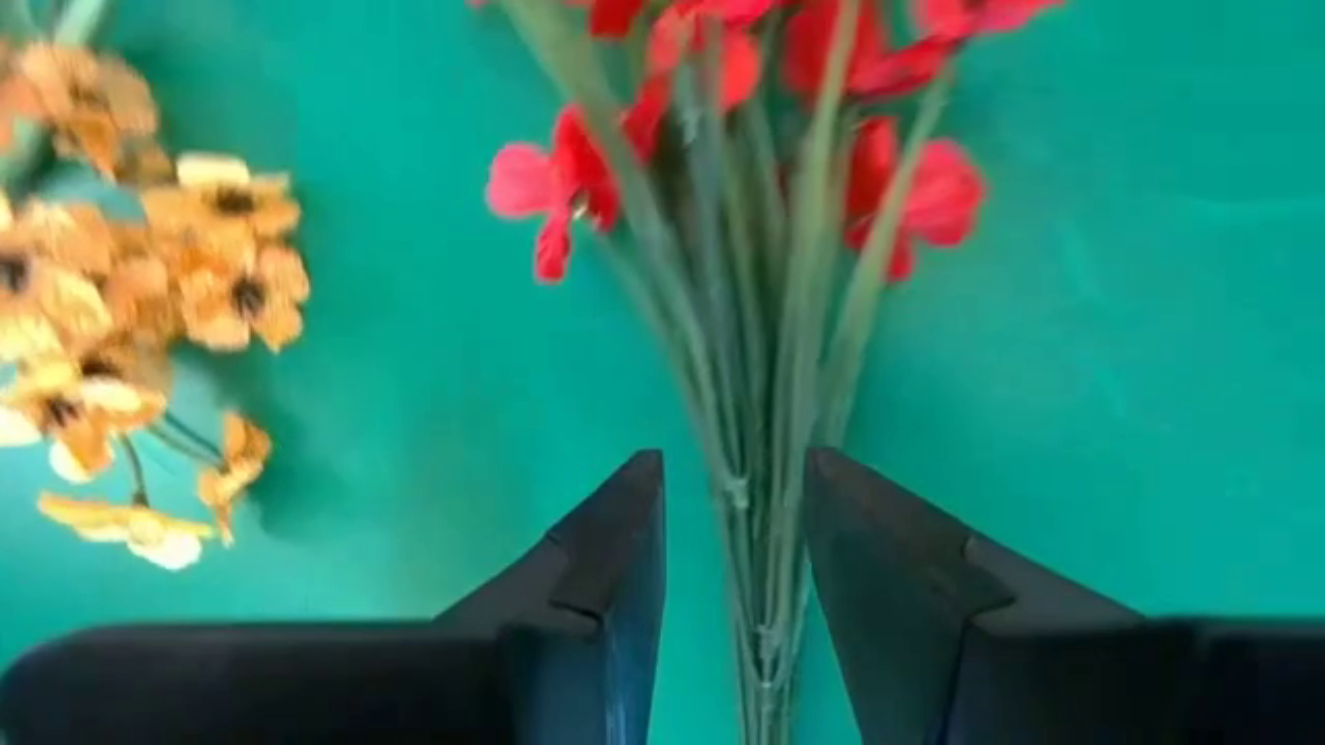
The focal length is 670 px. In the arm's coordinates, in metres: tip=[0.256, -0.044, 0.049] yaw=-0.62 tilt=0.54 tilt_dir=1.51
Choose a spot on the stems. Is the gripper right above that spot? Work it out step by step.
Stems: pixel (777, 520)
Going straight down, the gripper lands at: (764, 468)
Offset right in the image ≈ 0.002 m
Offset up in the image ≈ -0.011 m
Image right, in the arm's axes = (cos(yaw), sin(yaw)) = (cos(-0.62), sin(-0.62)) = (0.814, -0.581)
Image up, in the arm's axes = (-sin(yaw), cos(yaw)) = (0.581, 0.814)
Move = offset right × image right + offset up × image up = 0.002 × (0.814, -0.581) + (-0.011) × (0.581, 0.814) = (-0.005, -0.010) m
New position = tip + move = (0.256, -0.044) + (-0.005, -0.010) = (0.251, -0.054) m
Length of the move = √((-0.005)² + (-0.010)²) = 0.011 m
Lined up (within 0.02 m)? 0.011 < 0.02, so yes
